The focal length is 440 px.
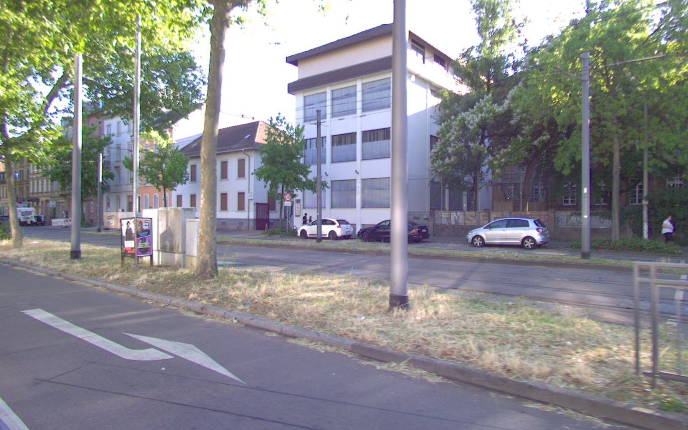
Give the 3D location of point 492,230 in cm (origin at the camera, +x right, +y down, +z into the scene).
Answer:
(774, 78, 2298)

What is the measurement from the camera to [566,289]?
9.47 metres

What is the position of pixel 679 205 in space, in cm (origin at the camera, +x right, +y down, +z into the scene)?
(1680, -47, 2208)

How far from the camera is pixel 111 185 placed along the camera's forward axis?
61.5 metres

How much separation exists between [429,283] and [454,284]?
22.5 inches

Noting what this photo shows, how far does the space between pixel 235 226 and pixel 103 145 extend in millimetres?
27143

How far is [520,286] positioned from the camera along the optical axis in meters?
10.0

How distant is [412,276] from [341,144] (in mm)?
27199

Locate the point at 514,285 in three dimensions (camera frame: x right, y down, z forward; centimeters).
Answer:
(391, 157, 1009)

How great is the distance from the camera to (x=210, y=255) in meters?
8.36

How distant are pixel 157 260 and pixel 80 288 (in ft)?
8.79

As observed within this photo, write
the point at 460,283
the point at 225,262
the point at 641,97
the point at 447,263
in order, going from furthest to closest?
the point at 641,97 → the point at 447,263 → the point at 460,283 → the point at 225,262

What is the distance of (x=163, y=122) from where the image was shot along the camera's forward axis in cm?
2807

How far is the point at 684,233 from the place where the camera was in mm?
22336

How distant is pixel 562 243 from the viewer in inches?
1009

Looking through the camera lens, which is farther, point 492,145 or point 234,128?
point 234,128

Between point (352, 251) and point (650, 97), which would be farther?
point (650, 97)

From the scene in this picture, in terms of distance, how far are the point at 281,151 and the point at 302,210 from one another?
826 centimetres

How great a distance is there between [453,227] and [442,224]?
2.73ft

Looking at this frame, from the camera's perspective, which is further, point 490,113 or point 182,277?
point 490,113

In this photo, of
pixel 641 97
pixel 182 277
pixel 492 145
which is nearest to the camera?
pixel 182 277

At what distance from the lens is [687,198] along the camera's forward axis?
21.6 metres

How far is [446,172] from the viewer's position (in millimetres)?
28576
